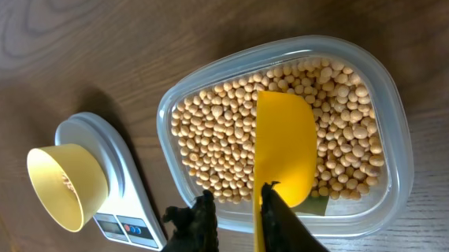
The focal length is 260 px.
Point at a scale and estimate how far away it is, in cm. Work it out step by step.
Location: (125, 219)
Edges: (75, 114), (144, 247)
Apparent size = √((144 − 75)² + (247 − 114)²) = 150 px
Physical size ≈ 22.2 cm
Distance = focal length × physical size / apparent size = 260 × 22.2 / 150 = 38.5 cm
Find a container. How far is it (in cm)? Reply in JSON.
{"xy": [354, 218], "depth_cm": 14.7}
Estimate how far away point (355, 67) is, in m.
0.12
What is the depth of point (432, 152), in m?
0.17
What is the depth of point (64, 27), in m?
0.35
